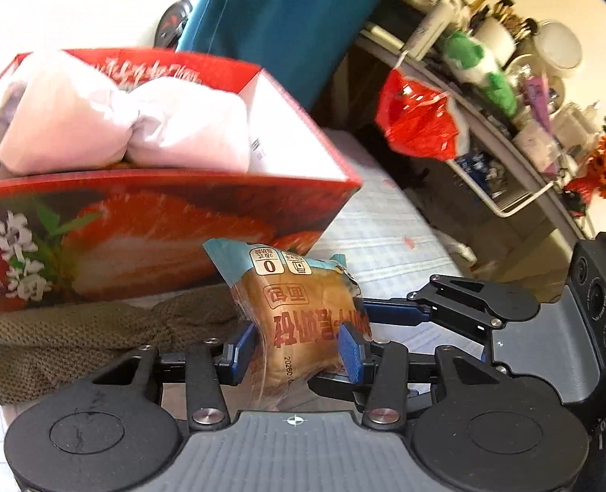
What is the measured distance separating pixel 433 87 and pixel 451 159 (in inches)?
5.19

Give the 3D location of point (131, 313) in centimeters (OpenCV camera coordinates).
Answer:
(-11.5, 4.5, 17.3)

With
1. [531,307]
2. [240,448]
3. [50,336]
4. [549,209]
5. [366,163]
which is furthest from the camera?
[366,163]

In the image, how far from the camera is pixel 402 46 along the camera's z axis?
482 millimetres

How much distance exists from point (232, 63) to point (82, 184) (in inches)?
10.62

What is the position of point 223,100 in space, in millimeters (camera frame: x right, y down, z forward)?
(-77, -144, 261)

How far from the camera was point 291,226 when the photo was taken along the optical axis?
0.23 m

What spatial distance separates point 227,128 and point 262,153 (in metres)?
0.06

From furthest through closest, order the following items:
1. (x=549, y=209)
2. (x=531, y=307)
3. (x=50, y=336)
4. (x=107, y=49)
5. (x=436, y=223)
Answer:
(x=436, y=223) > (x=549, y=209) > (x=107, y=49) > (x=531, y=307) > (x=50, y=336)

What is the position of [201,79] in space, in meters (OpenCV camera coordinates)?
(-0.117, -0.197, 0.297)

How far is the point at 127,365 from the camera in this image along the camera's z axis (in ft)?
0.25

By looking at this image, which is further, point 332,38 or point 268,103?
point 332,38

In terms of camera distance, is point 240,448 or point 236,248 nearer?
point 240,448

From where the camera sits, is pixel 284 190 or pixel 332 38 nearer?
pixel 284 190

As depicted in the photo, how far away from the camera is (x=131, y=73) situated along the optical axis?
0.24 m

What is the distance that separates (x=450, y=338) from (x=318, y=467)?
1.263ft

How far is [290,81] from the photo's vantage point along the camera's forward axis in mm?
495

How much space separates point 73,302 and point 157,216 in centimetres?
10.4

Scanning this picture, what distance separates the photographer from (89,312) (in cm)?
15.2

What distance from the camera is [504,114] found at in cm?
50.2

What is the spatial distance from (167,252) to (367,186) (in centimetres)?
41.2

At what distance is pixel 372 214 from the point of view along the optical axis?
0.47 meters

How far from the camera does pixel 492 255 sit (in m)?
0.73
